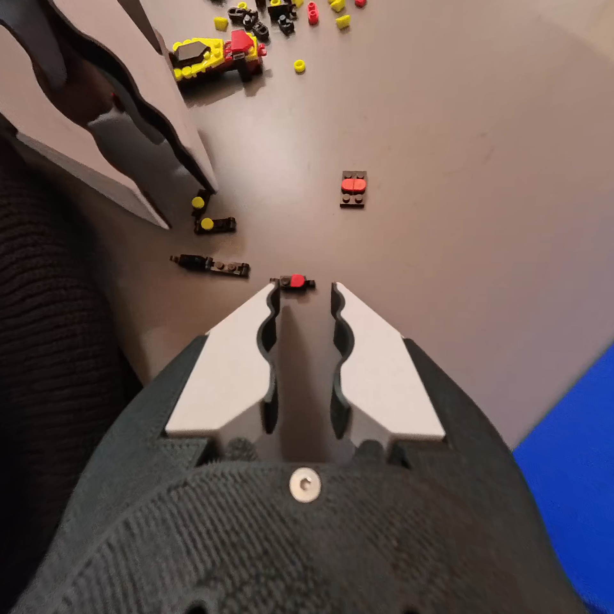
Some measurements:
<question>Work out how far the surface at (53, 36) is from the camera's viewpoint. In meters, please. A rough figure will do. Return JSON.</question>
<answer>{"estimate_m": 0.13}</answer>
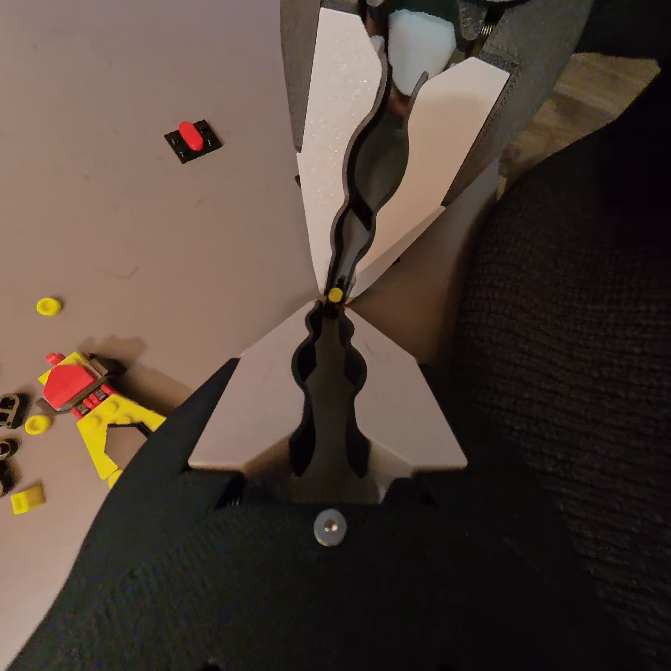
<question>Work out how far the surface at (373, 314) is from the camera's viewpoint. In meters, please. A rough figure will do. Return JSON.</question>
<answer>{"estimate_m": 0.16}</answer>
